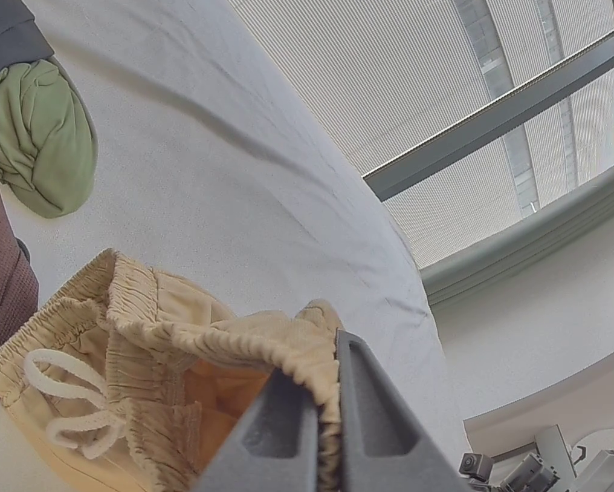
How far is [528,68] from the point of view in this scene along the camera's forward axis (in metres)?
1.111

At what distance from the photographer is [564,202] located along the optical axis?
1.512 meters

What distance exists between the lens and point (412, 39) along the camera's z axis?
1.032 meters

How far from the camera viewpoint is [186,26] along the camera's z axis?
49.7 centimetres

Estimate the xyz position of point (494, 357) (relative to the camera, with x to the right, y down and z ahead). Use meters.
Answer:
(1.152, 0.752, 1.785)

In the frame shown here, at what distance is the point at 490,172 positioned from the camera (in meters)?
1.440

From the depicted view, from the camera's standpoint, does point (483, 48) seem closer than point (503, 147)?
Yes

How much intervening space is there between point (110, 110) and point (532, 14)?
1.602 metres

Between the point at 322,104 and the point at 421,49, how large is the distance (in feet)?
1.595

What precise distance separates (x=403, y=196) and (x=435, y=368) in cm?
84.2

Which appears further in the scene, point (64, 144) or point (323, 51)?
point (323, 51)

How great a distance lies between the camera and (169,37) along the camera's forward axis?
43.2cm

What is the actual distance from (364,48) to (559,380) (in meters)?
2.078

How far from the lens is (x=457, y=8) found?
926 millimetres

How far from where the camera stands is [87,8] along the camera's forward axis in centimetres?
28.0

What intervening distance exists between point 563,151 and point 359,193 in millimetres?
1267

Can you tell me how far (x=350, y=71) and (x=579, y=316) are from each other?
6.389 ft

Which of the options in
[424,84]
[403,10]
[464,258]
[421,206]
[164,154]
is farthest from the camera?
[464,258]

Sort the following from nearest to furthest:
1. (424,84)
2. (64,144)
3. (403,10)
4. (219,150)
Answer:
(64,144) < (219,150) < (403,10) < (424,84)

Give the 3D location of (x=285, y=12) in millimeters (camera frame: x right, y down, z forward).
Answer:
(-89, -842, 937)

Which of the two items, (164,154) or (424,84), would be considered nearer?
(164,154)

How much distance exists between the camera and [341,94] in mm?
1208

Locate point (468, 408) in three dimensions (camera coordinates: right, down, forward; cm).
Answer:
(96.8, 104.8, 175.8)
